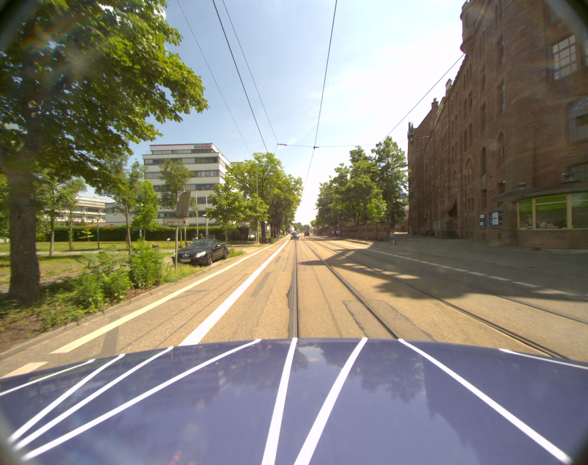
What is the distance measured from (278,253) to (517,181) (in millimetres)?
17269

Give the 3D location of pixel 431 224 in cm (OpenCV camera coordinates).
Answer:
(2819, -214, 4262)

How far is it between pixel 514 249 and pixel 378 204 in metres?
17.8

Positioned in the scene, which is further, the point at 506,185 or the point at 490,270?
the point at 506,185

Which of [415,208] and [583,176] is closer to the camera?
[583,176]

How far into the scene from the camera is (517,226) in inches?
464

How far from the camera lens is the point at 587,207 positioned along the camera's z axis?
9443mm

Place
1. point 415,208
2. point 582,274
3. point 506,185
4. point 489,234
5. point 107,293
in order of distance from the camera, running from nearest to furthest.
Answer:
1. point 107,293
2. point 582,274
3. point 506,185
4. point 489,234
5. point 415,208

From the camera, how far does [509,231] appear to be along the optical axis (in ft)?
45.6

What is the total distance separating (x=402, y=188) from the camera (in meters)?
40.8

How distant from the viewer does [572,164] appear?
38.3 feet

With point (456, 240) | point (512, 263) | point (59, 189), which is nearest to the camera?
point (59, 189)

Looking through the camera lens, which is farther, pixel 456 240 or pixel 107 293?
pixel 456 240

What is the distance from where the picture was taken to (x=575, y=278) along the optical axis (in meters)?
6.60

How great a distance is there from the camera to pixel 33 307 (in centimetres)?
395

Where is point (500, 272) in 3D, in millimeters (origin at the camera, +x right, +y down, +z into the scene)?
(7577, 1394, 7619)

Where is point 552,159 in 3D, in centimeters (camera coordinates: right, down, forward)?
(1541, -449, 1238)

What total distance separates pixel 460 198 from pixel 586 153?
1364 cm

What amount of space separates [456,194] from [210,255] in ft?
101

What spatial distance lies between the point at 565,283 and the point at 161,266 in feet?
39.3

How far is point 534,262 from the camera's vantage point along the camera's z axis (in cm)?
919

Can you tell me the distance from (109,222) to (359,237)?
58.3 metres

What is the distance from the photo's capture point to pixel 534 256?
10377mm
